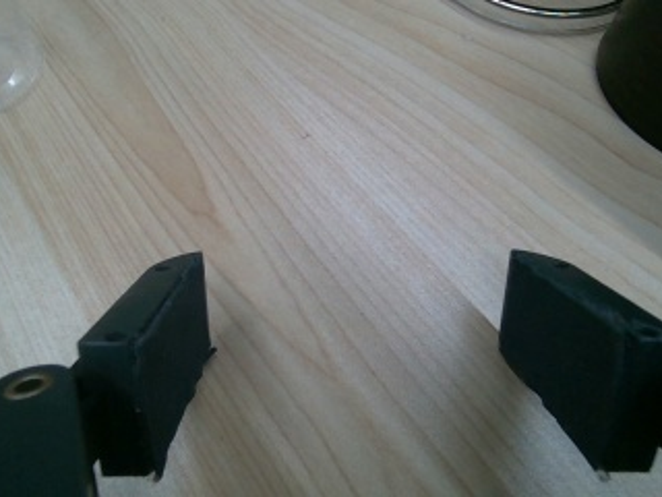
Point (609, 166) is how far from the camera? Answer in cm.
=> 13.2 centimeters
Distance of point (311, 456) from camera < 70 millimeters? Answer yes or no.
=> No
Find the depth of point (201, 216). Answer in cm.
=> 12.1 centimeters
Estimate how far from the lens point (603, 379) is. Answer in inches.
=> 2.6 inches
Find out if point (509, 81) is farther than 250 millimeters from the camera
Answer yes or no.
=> No
